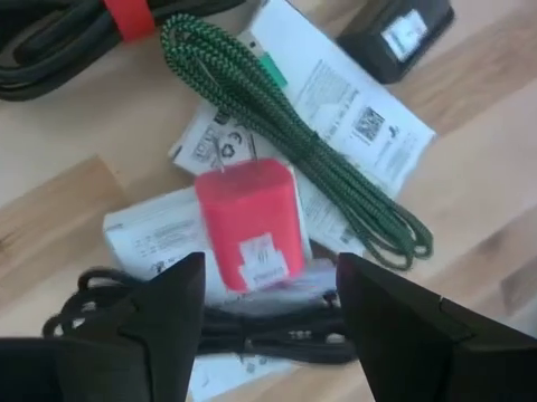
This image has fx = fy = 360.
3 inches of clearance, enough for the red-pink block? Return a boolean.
True
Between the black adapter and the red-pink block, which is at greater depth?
The black adapter.
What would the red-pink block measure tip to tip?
About 1.8 inches.
